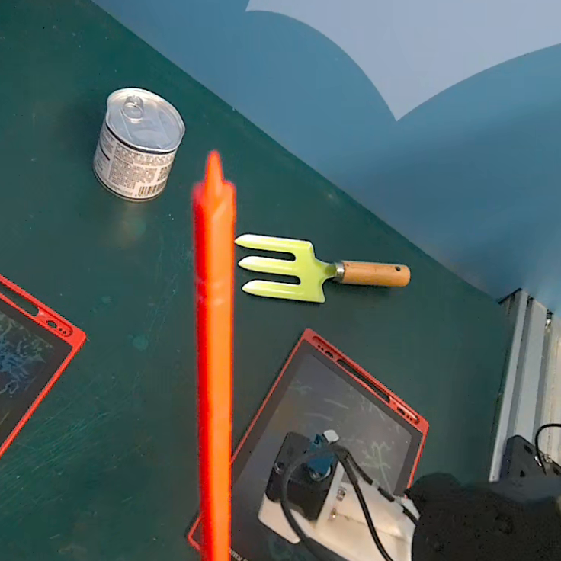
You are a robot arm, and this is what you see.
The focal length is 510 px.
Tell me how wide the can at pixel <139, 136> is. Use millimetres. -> About 67mm.
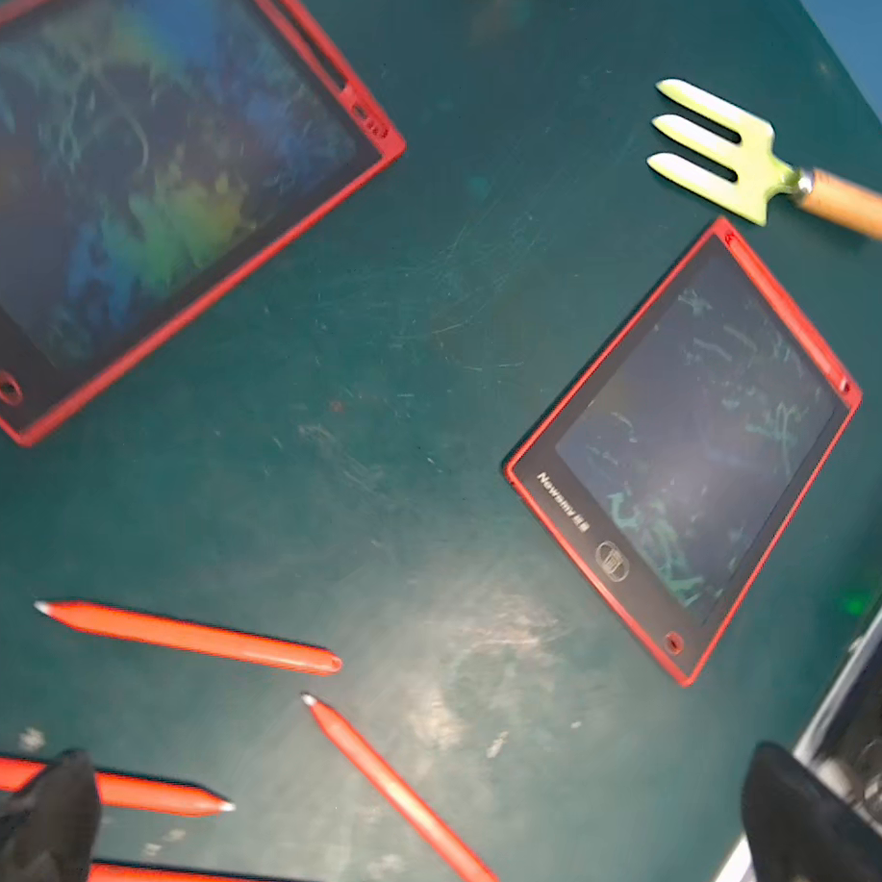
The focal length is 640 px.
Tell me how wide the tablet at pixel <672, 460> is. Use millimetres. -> About 148mm.
